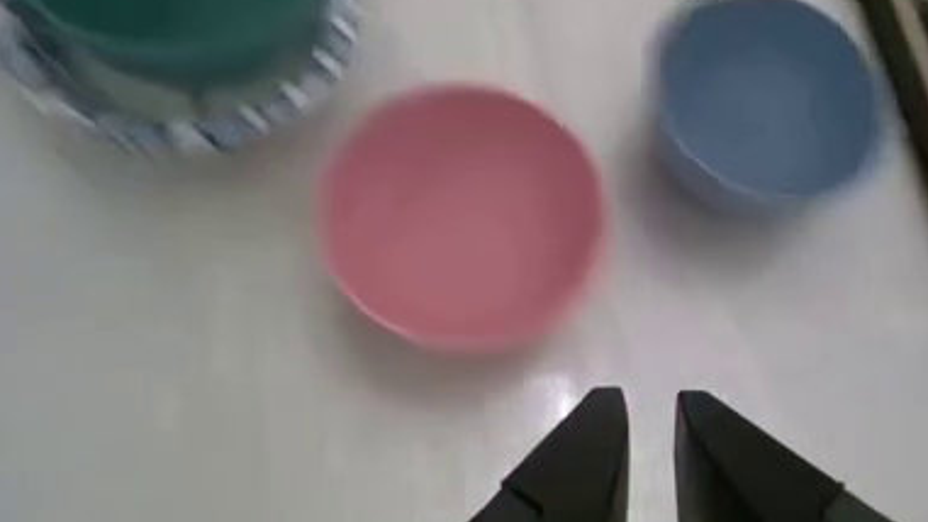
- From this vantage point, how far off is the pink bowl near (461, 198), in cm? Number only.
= 46.8
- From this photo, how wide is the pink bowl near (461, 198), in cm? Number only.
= 14.8
